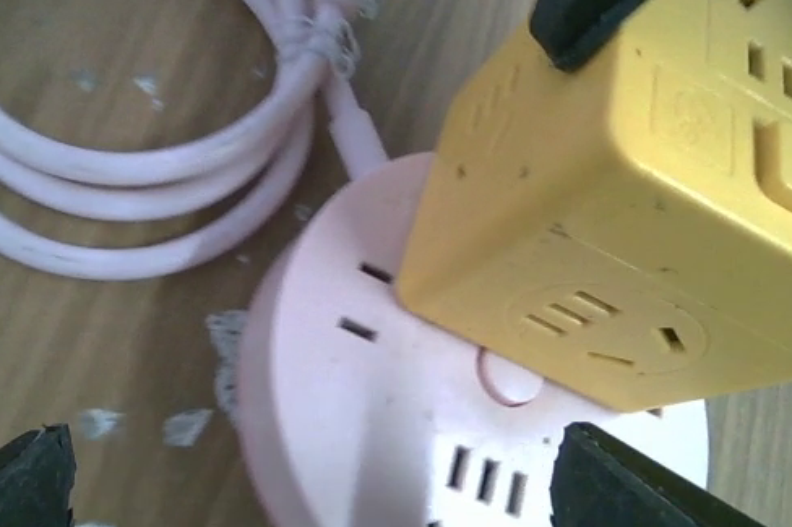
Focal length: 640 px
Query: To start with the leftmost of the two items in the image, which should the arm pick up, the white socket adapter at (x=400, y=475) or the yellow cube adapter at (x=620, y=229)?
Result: the white socket adapter
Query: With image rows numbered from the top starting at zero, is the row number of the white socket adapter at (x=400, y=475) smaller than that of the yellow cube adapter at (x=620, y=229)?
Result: no
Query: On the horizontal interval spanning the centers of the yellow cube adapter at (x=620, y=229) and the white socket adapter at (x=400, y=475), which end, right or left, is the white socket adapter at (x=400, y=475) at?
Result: left
